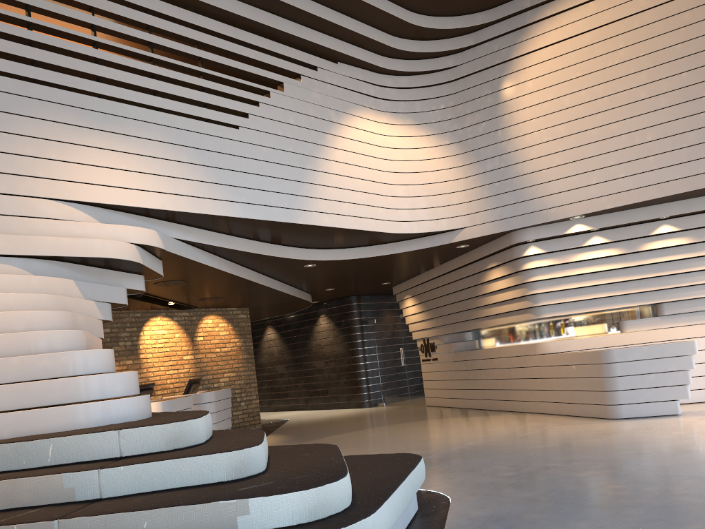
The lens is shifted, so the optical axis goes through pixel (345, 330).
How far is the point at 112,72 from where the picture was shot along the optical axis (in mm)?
5931

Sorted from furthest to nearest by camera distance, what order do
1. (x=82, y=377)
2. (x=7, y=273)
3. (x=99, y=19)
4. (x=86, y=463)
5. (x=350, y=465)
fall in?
(x=99, y=19) > (x=7, y=273) > (x=350, y=465) > (x=82, y=377) > (x=86, y=463)

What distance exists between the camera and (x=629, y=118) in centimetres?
766

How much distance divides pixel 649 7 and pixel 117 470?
318 inches

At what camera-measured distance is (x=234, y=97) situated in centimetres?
703

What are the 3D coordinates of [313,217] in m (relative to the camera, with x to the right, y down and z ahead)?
(-0.40, -1.41, 7.59)

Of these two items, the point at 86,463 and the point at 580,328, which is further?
the point at 580,328

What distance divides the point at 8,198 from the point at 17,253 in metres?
0.50

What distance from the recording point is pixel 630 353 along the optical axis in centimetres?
775

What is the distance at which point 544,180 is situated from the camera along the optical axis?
27.0ft

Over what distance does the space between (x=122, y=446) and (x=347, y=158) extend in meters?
5.66

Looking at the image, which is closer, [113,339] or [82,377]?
[82,377]

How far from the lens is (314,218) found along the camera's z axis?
25.0ft

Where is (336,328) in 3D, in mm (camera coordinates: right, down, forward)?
(-224, -32, 14912)

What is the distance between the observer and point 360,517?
3.01 m

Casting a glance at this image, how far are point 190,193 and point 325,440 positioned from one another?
437 cm

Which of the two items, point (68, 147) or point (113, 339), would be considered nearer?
point (68, 147)

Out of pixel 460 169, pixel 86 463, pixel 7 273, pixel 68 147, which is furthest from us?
pixel 460 169

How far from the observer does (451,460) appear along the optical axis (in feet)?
20.6

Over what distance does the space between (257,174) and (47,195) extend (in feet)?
7.99

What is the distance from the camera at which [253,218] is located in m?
6.93

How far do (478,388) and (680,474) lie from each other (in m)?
6.35

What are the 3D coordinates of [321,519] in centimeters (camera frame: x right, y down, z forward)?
(-12, 95, 304)
